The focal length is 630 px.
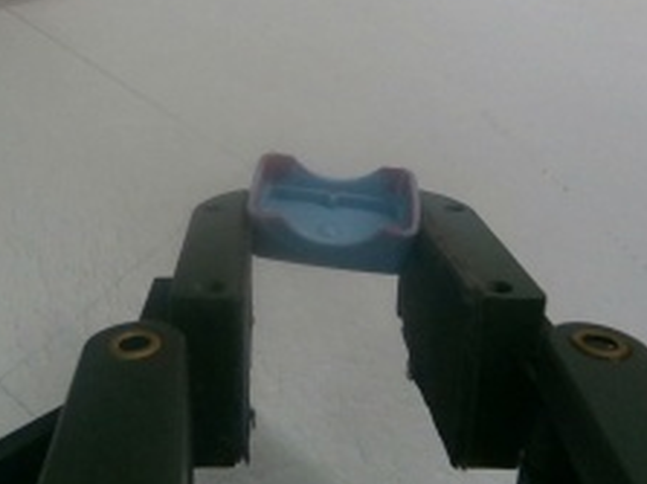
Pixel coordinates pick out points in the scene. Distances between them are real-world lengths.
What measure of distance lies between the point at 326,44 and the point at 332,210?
17.0 centimetres

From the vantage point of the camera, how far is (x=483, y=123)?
23.3 centimetres

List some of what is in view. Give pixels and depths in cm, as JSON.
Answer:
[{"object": "blue cap", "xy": [335, 213], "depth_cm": 8.6}]

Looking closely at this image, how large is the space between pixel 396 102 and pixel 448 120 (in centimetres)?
2.0

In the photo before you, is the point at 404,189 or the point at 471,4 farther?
the point at 471,4

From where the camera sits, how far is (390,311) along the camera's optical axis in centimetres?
17.0

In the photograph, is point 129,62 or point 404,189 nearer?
point 404,189

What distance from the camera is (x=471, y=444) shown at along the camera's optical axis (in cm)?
7.2

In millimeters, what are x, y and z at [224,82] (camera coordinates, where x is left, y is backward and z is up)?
(34, -211, 55)

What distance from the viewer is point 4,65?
0.190 meters

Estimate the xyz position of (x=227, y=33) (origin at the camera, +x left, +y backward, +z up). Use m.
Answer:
(0.036, -0.230, 0.078)

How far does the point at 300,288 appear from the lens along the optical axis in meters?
0.167

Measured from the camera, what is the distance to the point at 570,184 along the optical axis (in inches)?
8.75

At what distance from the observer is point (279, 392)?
0.484 feet

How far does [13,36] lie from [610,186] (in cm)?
21.1

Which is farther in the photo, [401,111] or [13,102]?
[401,111]

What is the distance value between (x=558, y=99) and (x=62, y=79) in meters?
0.186

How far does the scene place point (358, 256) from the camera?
8.5cm
